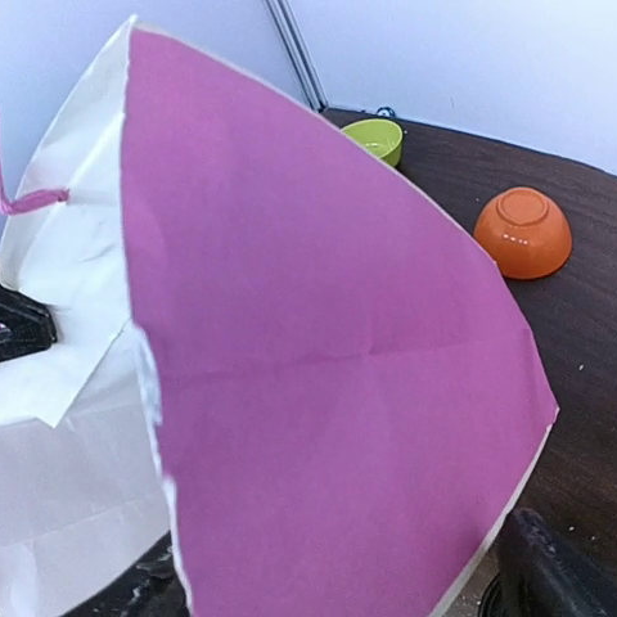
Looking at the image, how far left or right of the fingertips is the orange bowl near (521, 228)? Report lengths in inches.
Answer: right: 6.9 inches
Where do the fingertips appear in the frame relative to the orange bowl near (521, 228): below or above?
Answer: below
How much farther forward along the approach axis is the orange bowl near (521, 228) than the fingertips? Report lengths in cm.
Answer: 36.1 centimetres
